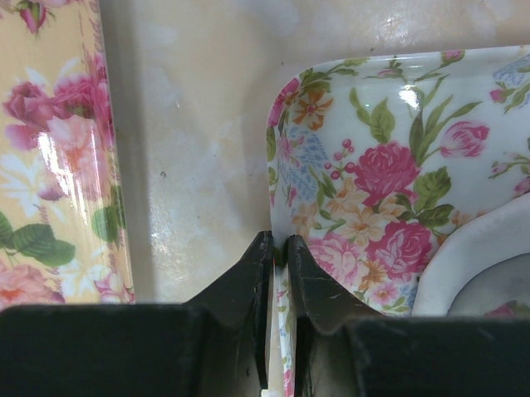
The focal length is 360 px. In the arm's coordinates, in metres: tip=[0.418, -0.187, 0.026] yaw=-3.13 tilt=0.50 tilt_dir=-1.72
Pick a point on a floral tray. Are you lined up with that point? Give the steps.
Floral tray: pixel (418, 137)
Spot straight below the gripper: (278, 243)
Gap right in the image ~ 0.055 m
Gap up in the image ~ 0.043 m
Image right, in the arm's axes = (cos(yaw), sin(yaw)) = (cos(-3.13), sin(-3.13)) = (-1.000, -0.012)
Image up, in the arm's axes = (-sin(yaw), cos(yaw)) = (0.012, -1.000)
Move = gap right * image right + gap up * image up = 0.055 * (-1.000, -0.012) + 0.043 * (0.012, -1.000) = (-0.054, -0.044) m
Target = tip + move = (0.418, -0.187) + (-0.054, -0.044) = (0.364, -0.231) m
Length of the move = sqrt((-0.054)**2 + (-0.044)**2) = 0.070 m
Lined up (within 0.02 m)? 0.070 >= 0.02, so no
